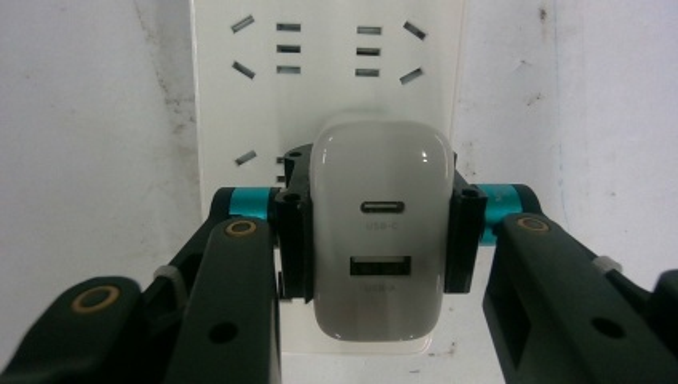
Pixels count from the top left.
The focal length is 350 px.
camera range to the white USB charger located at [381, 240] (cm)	8
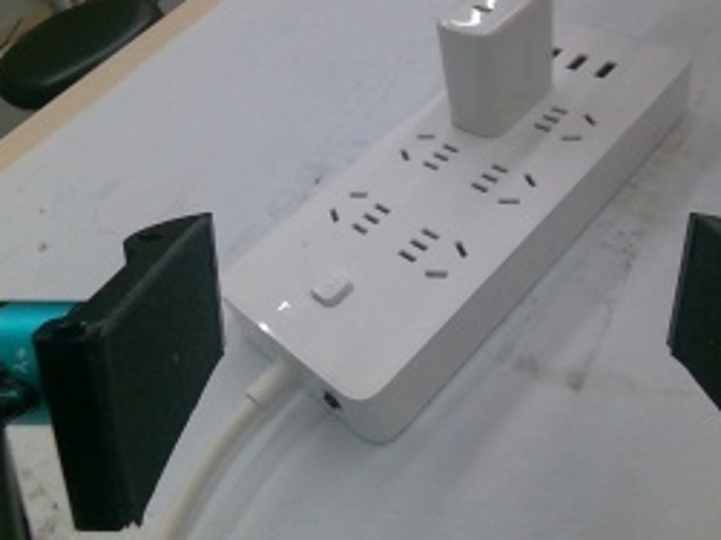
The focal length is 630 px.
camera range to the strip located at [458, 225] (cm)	23
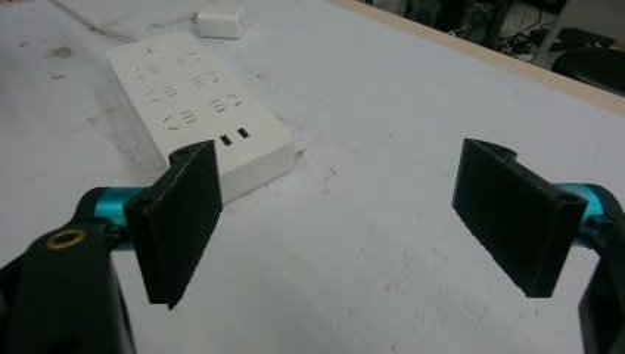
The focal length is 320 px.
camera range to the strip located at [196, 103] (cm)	26
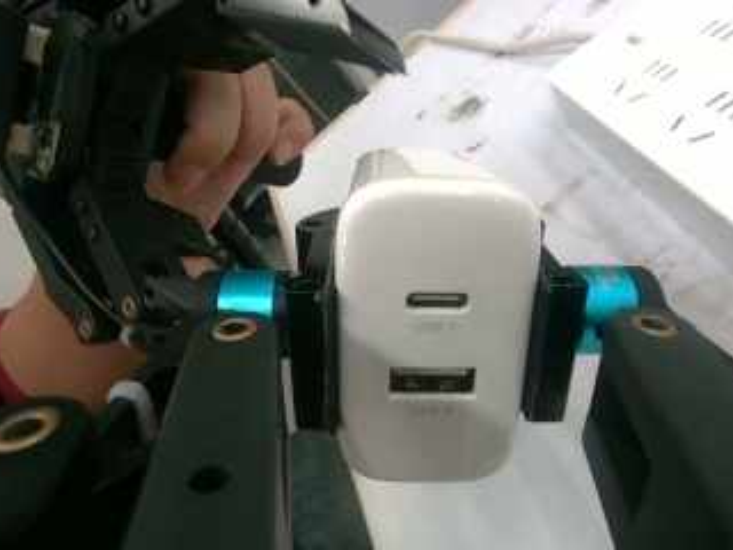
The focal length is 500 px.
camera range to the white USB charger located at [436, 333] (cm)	8
